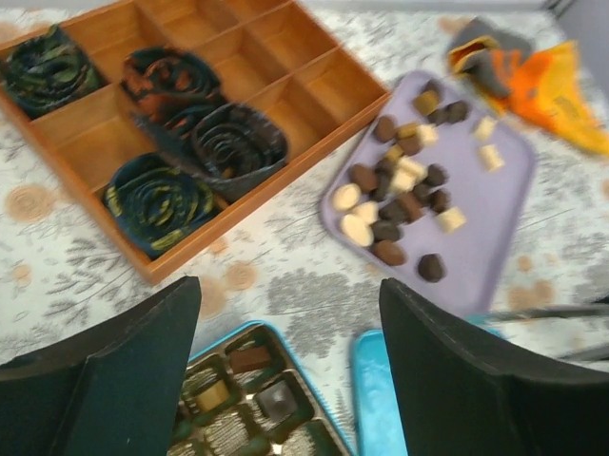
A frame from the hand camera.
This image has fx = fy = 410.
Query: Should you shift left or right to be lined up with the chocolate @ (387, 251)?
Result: right
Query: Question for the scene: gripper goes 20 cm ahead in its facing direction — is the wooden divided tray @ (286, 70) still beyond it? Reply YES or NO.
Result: YES
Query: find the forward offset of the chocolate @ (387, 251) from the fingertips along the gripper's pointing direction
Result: 18.0 cm
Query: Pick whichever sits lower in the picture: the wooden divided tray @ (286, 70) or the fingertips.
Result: the fingertips
